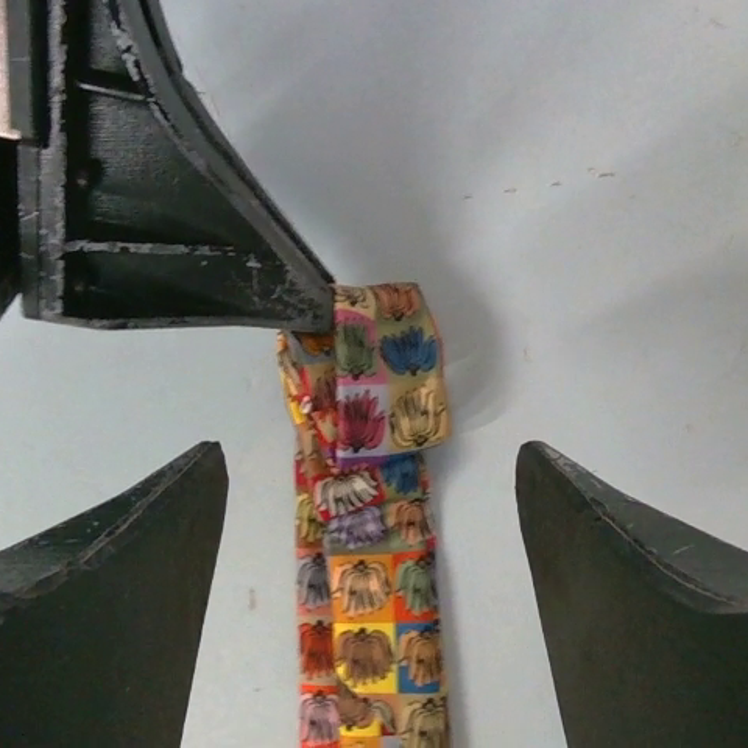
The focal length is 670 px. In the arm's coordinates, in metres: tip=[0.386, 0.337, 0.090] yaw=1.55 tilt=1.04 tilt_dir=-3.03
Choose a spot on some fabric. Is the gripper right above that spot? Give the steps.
Fabric: at (362, 373)
Going straight down, the gripper lands at: (415, 460)
Error right in the image: about -0.013 m
Error up in the image: about 0.026 m
Image right, in the arm's axes = (cos(yaw), sin(yaw)) = (cos(1.55), sin(1.55)) = (0.021, 1.000)
Image up, in the arm's axes = (-sin(yaw), cos(yaw)) = (-1.000, 0.021)
Move = error right * image right + error up * image up = -0.013 * (0.021, 1.000) + 0.026 * (-1.000, 0.021) = (-0.026, -0.012) m
New position = tip + move = (0.386, 0.337) + (-0.026, -0.012) = (0.360, 0.325) m
Length of the move = sqrt((-0.026)^2 + (-0.012)^2) = 0.029 m
Lined up (within 0.02 m)? 0.029 >= 0.02, so no
